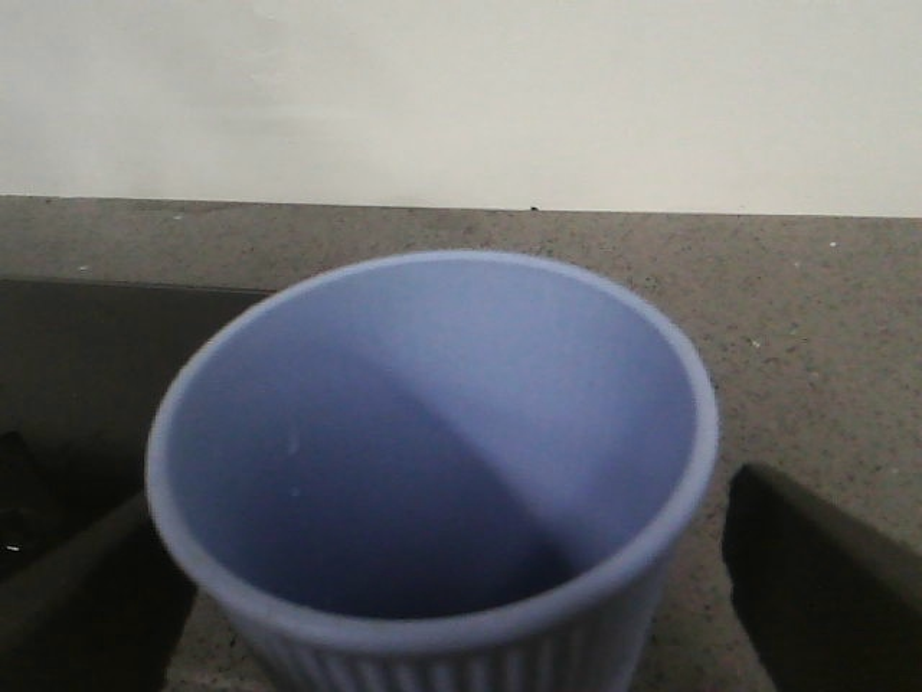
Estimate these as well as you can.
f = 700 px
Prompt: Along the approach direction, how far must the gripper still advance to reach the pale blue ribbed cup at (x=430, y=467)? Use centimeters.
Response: ~3 cm

